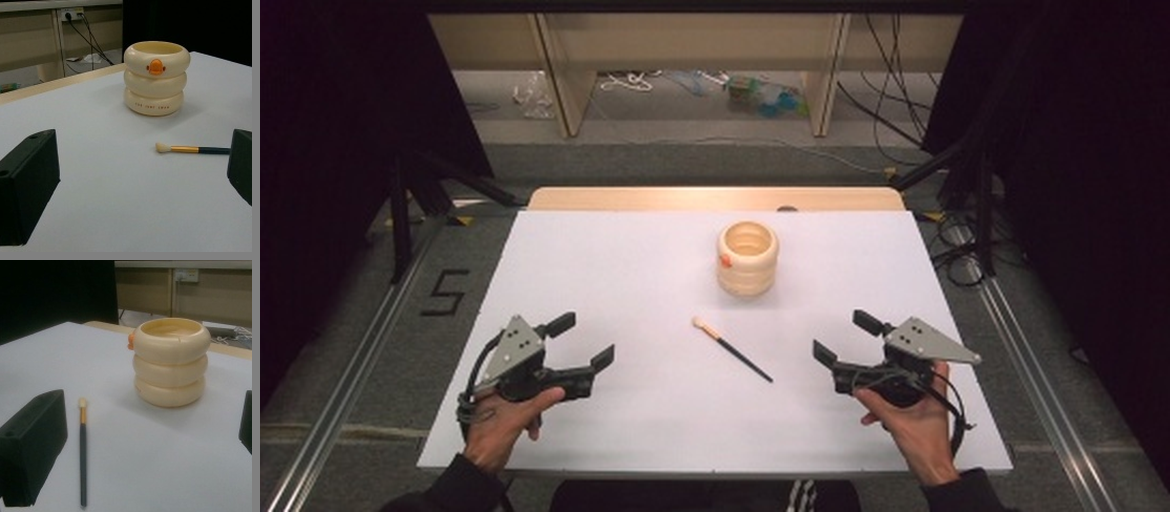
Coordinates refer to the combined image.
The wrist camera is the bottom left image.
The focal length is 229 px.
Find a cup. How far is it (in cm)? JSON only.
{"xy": [171, 362], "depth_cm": 27.0}
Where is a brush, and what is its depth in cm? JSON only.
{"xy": [83, 449], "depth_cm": 25.8}
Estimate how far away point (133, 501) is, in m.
0.21
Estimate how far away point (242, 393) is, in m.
0.33
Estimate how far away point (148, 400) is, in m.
0.31
